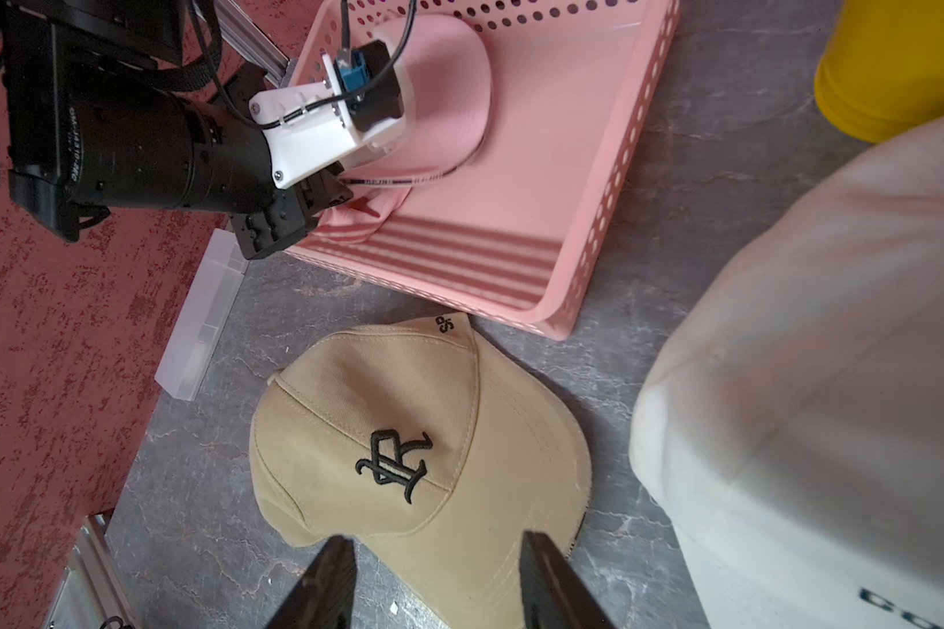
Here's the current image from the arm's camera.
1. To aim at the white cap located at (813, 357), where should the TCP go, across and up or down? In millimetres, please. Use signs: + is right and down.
119, -28
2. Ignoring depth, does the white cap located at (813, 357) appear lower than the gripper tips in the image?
No
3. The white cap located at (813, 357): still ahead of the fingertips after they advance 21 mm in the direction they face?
Yes
